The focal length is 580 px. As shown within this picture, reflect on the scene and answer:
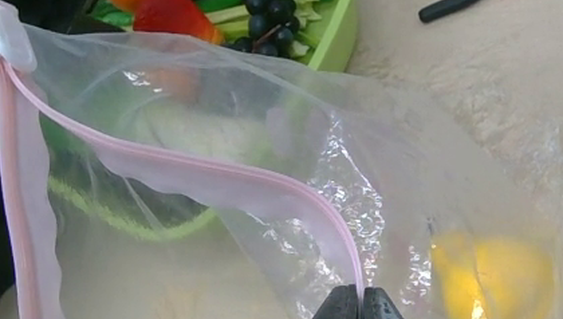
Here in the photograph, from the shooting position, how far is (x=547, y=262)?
0.36 meters

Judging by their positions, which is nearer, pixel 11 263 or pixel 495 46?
pixel 495 46

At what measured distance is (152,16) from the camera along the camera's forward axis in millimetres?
492

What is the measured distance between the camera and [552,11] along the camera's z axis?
0.44 metres

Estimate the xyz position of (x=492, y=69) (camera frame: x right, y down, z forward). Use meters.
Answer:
(0.167, -0.072, 0.442)

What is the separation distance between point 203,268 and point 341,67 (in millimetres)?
195

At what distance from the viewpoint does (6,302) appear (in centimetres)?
56.5

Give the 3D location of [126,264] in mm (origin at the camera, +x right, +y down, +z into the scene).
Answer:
(-126, 87, 508)

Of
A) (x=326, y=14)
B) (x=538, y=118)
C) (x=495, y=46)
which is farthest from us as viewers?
(x=326, y=14)

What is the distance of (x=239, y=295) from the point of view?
458 mm

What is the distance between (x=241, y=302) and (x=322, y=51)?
7.84 inches

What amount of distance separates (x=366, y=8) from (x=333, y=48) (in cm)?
10.9

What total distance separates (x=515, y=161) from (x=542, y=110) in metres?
0.04

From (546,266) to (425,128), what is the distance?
0.14 m

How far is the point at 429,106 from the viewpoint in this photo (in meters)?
0.45

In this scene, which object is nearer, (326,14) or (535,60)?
(535,60)

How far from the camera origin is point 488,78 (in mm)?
441

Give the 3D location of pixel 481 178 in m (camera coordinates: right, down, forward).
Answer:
(0.144, 0.014, 0.403)

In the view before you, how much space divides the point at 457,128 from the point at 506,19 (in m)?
0.10

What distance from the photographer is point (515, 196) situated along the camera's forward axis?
0.40m

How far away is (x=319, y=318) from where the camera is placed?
114 mm

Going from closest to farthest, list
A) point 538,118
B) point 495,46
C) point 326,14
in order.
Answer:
point 538,118, point 495,46, point 326,14
